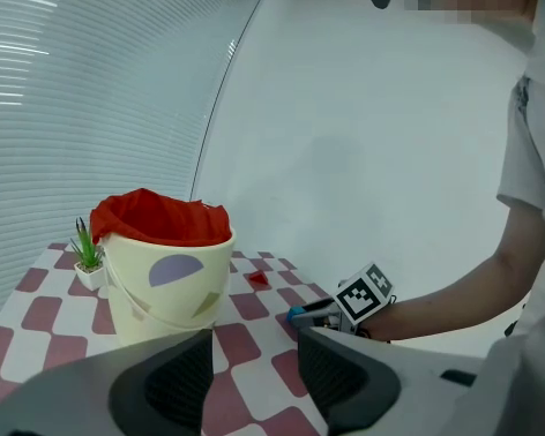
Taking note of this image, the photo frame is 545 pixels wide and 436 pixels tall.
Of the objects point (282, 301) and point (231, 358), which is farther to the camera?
point (282, 301)

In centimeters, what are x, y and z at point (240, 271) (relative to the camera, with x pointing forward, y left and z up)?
(50.0, 9.5, -16.1)

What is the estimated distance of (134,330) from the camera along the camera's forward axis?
0.466ft

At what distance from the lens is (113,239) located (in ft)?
0.406

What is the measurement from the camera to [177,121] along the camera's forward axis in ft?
1.975

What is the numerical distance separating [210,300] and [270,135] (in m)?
0.907

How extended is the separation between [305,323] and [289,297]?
14.9 cm

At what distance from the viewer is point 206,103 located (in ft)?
2.244

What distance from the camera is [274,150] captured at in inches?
35.80

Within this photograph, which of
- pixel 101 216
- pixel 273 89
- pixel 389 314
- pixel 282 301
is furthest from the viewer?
pixel 273 89

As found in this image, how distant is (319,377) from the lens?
0.197 ft

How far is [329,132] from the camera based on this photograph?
0.791 metres

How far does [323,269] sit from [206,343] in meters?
0.825

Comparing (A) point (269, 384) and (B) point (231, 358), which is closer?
(A) point (269, 384)

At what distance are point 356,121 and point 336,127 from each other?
0.093m

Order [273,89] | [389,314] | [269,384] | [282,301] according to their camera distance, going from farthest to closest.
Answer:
1. [273,89]
2. [282,301]
3. [389,314]
4. [269,384]

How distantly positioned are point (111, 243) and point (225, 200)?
0.939 metres

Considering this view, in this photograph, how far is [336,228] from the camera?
798mm

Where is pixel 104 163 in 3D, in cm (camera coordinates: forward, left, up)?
(40.8, 51.8, 19.6)

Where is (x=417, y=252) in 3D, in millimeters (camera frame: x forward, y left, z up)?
(635, -630, -124)

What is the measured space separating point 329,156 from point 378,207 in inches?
12.42

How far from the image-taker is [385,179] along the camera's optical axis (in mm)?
705

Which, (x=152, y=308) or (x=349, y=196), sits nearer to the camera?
(x=152, y=308)
